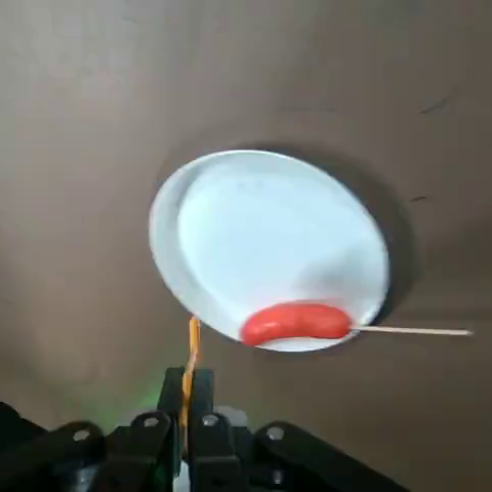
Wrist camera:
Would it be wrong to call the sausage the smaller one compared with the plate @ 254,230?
No
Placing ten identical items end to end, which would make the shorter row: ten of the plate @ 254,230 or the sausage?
The sausage
